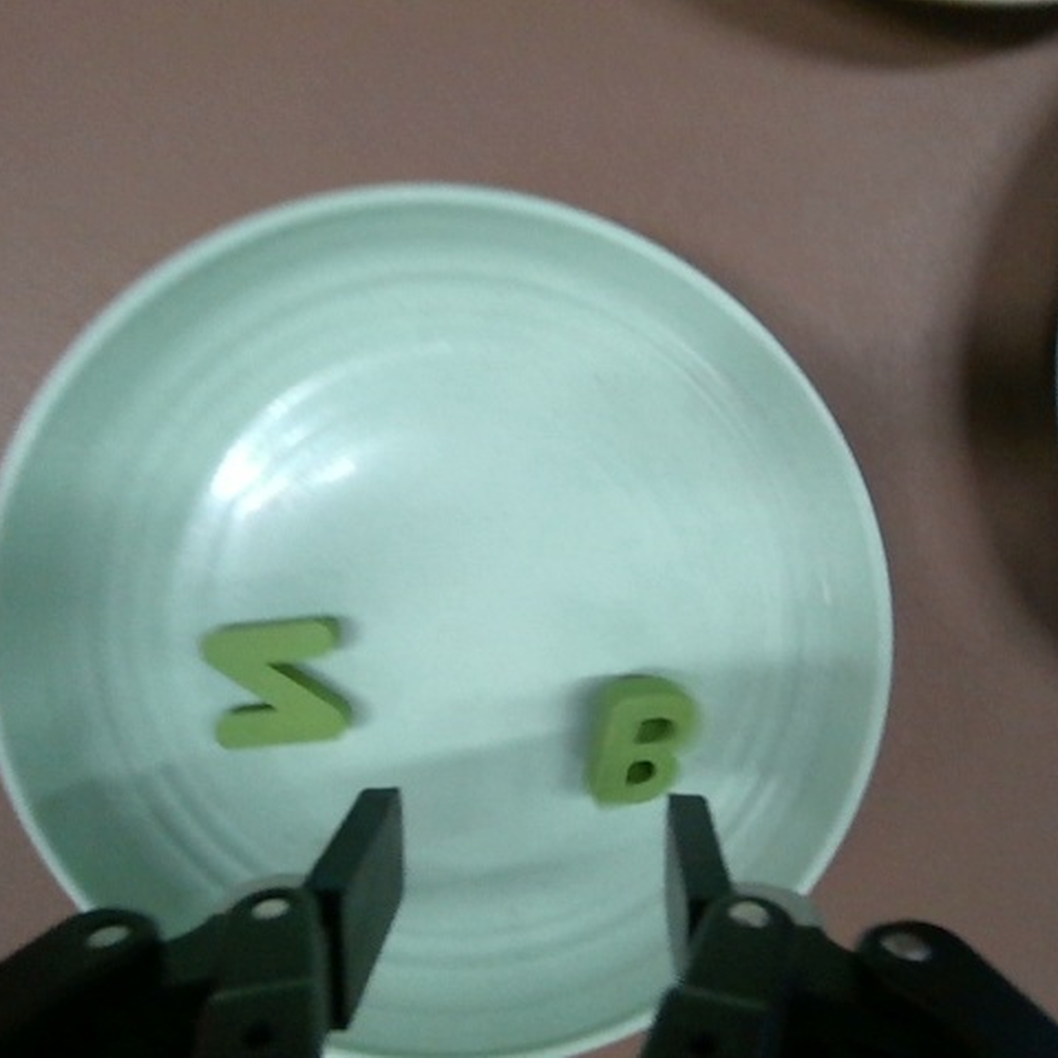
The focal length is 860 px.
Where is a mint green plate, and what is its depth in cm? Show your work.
Location: (458, 422)
Edge pixels: (45, 391), (839, 841)
Apparent span = sqrt((839 - 45)^2 + (841 - 391)^2) = 913 px
Actual span: about 19.5 cm
Depth = focal length * actual span / apparent span = 860 * 19.5 / 913 = 18.4 cm
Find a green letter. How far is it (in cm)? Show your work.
Location: (301, 710)
Edge pixels: (269, 623), (282, 742)
Apparent span = sqrt((282 - 269)^2 + (742 - 623)^2) = 120 px
Actual span: about 2.9 cm
Depth = focal length * actual span / apparent span = 860 * 2.9 / 120 = 20.8 cm
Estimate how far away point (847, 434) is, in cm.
20.7
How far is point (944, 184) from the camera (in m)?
0.20
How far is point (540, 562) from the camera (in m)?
0.21
